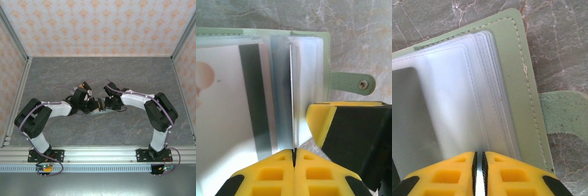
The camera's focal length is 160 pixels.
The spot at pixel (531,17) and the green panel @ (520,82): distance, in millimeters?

30

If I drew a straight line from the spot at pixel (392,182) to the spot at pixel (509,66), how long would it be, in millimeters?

112

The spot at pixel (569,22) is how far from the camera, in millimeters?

73

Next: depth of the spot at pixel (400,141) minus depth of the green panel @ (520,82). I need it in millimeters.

21

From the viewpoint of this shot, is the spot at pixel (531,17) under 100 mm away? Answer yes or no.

yes

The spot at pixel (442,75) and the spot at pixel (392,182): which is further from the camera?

spot at pixel (392,182)

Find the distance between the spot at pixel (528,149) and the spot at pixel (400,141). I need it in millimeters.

78

